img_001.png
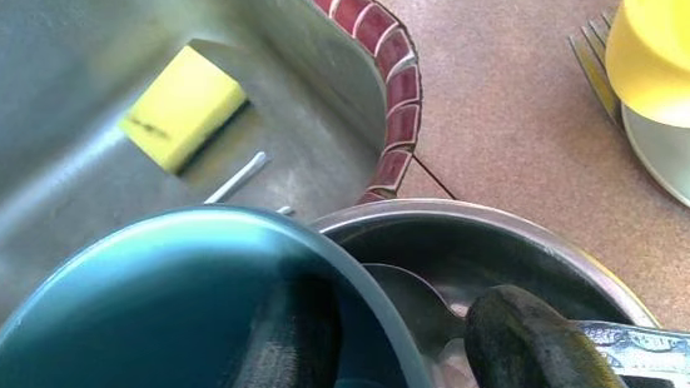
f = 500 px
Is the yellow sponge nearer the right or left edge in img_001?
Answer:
left
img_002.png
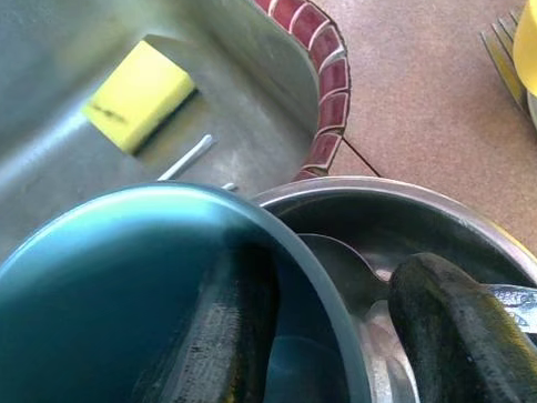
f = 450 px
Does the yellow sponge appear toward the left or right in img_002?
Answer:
left
